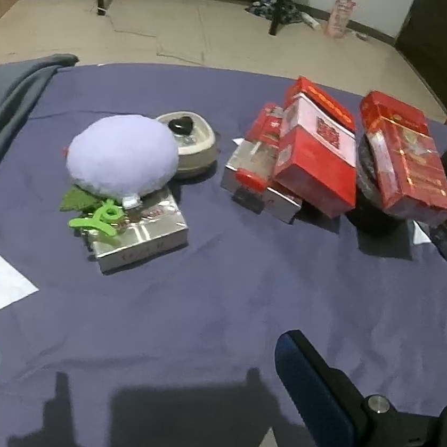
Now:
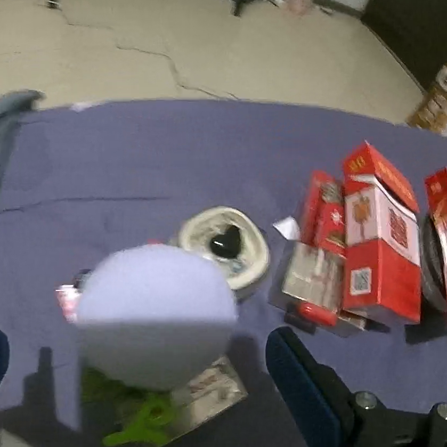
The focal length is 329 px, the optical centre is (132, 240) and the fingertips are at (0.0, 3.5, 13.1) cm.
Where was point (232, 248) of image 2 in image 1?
[185, 129]
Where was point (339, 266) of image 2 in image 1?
[272, 153]
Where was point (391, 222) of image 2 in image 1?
[318, 125]
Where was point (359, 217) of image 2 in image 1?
[289, 118]
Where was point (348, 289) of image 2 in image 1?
[276, 163]
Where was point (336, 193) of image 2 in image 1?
[280, 113]
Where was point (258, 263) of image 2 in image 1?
[205, 141]
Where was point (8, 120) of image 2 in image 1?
[50, 68]
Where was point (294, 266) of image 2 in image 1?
[236, 152]
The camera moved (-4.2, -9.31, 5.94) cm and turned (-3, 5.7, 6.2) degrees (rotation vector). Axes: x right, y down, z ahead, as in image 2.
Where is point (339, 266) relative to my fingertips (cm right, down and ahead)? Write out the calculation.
In image 1: (272, 153)
Lens distortion: too large to triangulate
Depth ≈ 14.9 cm
Right of the camera ≈ 11.0 cm
Down from the camera ≈ 1.3 cm
Offset = (right, down, depth) − fingertips = (11.0, 1.3, 14.9) − (0.0, 3.5, 13.1) = (11.0, -2.2, 1.8) cm
Between the fingers? no
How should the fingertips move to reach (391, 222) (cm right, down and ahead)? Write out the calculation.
In image 1: (318, 125)
Lens distortion: too large to triangulate
Depth ≈ 13.6 cm
Right of the camera ≈ 14.0 cm
Down from the camera ≈ -1.0 cm
Offset = (right, down, depth) − fingertips = (14.0, -1.0, 13.6) − (0.0, 3.5, 13.1) = (14.0, -4.5, 0.5) cm
Between the fingers? no
